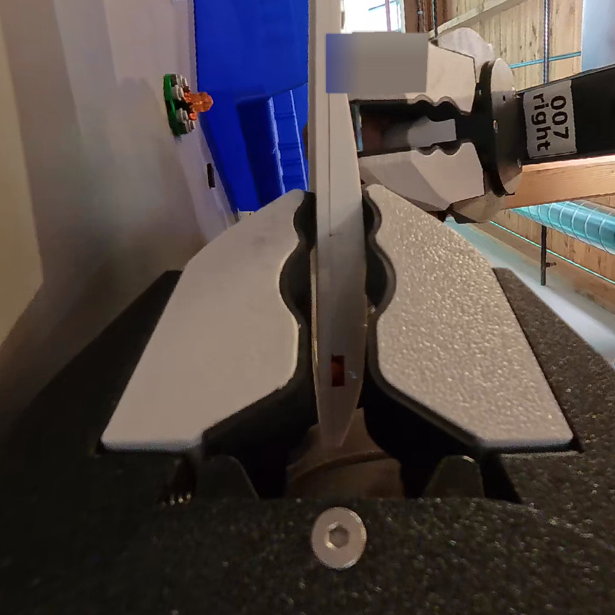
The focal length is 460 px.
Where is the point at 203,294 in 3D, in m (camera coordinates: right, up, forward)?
(-0.020, 0.004, 0.091)

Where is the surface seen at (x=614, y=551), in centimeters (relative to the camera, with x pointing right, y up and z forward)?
(3.5, -2.7, 5.5)

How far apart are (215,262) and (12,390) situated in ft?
0.137

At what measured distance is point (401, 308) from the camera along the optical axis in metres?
0.085

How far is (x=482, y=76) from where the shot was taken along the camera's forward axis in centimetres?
20.8

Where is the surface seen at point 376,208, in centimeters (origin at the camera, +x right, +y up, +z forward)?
(1.8, 2.6, 11.1)

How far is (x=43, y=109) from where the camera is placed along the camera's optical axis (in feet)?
0.342

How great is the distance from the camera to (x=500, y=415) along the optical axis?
0.225 feet

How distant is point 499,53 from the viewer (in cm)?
424.7

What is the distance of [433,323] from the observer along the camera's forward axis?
0.269ft

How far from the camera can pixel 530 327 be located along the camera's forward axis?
0.080 meters

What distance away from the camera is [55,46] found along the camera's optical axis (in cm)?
11.1

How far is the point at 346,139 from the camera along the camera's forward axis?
11.1cm
